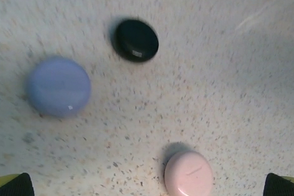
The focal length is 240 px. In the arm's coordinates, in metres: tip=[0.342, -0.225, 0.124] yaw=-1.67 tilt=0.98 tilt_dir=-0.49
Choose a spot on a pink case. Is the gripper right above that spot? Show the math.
Pink case: at (188, 177)
Spot straight below the gripper: (75, 194)
Gap right in the image ≈ 0.094 m
Gap up in the image ≈ 0.016 m
Image right, in the arm's axes = (cos(yaw), sin(yaw)) = (cos(-1.67), sin(-1.67)) = (-0.099, -0.995)
Image up, in the arm's axes = (-sin(yaw), cos(yaw)) = (0.995, -0.099)
Move = gap right × image right + gap up × image up = 0.094 × (-0.099, -0.995) + 0.016 × (0.995, -0.099) = (0.007, -0.095) m
Goal = tip + move = (0.342, -0.225) + (0.007, -0.095) = (0.349, -0.320) m
Distance to move = √(0.007² + (-0.095)²) = 0.095 m
Lined up (within 0.02 m)? 0.095 ≥ 0.02, so no
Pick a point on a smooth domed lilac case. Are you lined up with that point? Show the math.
Smooth domed lilac case: at (59, 86)
Spot straight below the gripper: (75, 194)
Gap right in the image ≈ -0.027 m
Gap up in the image ≈ 0.076 m
Image right, in the arm's axes = (cos(yaw), sin(yaw)) = (cos(-1.67), sin(-1.67)) = (-0.099, -0.995)
Image up, in the arm's axes = (-sin(yaw), cos(yaw)) = (0.995, -0.099)
Move = gap right × image right + gap up × image up = -0.027 × (-0.099, -0.995) + 0.076 × (0.995, -0.099) = (0.078, 0.019) m
Goal = tip + move = (0.342, -0.225) + (0.078, 0.019) = (0.420, -0.206) m
Distance to move = √(0.078² + 0.019²) = 0.080 m
Lined up (within 0.02 m)? 0.080 ≥ 0.02, so no
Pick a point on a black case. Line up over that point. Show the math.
Black case: at (137, 41)
Spot straight below the gripper: (75, 194)
Gap right in the image ≈ 0.038 m
Gap up in the image ≈ 0.141 m
Image right, in the arm's axes = (cos(yaw), sin(yaw)) = (cos(-1.67), sin(-1.67)) = (-0.099, -0.995)
Image up, in the arm's axes = (-sin(yaw), cos(yaw)) = (0.995, -0.099)
Move = gap right × image right + gap up × image up = 0.038 × (-0.099, -0.995) + 0.141 × (0.995, -0.099) = (0.137, -0.052) m
Goal = tip + move = (0.342, -0.225) + (0.137, -0.052) = (0.479, -0.277) m
Distance to move = √(0.137² + (-0.052)²) = 0.147 m
Lined up before the move (within 0.02 m)? 0.147 ≥ 0.02, so no
